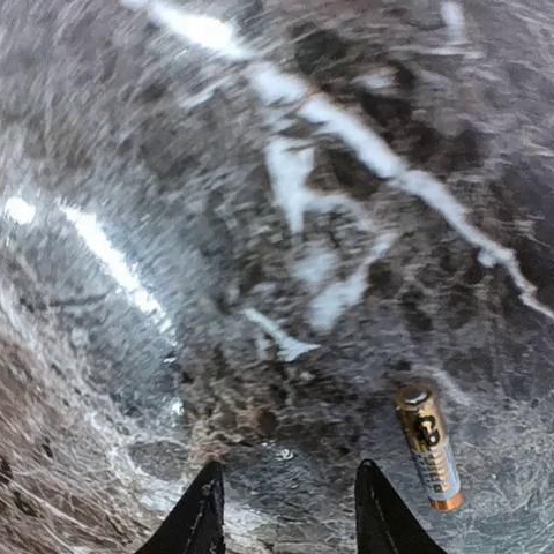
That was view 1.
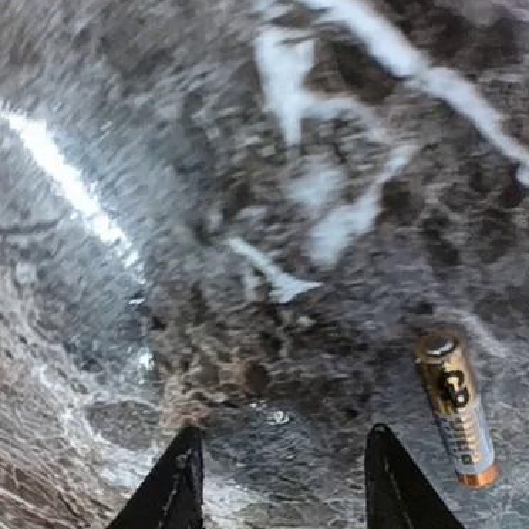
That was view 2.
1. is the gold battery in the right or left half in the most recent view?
Right.
